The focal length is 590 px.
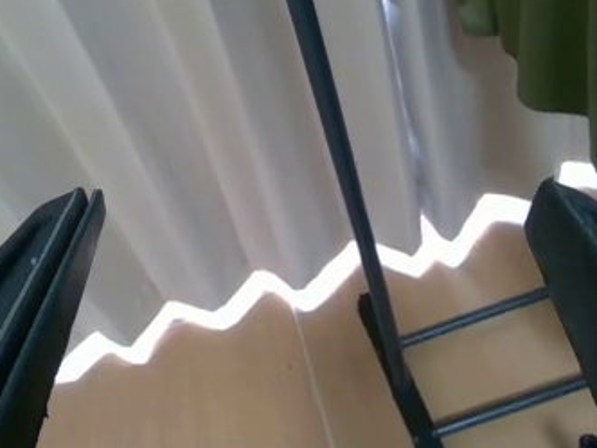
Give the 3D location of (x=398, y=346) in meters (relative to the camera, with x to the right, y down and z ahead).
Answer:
(0.140, 0.175, 0.837)

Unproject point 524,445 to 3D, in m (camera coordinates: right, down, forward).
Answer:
(0.313, 0.309, 0.820)

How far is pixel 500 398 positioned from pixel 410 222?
316 mm

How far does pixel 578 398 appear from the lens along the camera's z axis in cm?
84.6

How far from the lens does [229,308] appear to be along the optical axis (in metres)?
1.092

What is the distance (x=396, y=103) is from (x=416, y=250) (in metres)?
0.313

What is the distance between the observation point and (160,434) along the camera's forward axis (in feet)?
3.203

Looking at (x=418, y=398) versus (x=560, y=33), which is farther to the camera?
(x=418, y=398)

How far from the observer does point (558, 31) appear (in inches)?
24.95

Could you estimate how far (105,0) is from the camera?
0.685 meters

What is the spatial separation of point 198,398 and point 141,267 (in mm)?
252

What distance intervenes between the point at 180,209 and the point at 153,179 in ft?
0.246

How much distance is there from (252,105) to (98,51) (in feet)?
0.701

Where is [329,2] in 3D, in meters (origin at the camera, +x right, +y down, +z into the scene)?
(0.038, -0.282, 0.748)

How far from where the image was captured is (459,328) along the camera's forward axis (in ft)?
3.193

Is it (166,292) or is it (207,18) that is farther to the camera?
(166,292)

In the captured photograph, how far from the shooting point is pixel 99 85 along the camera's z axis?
751 millimetres

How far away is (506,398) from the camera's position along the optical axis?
87.4 centimetres

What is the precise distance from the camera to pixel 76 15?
2.257 feet

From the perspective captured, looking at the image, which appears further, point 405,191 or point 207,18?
point 405,191

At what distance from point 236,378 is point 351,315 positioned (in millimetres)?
231
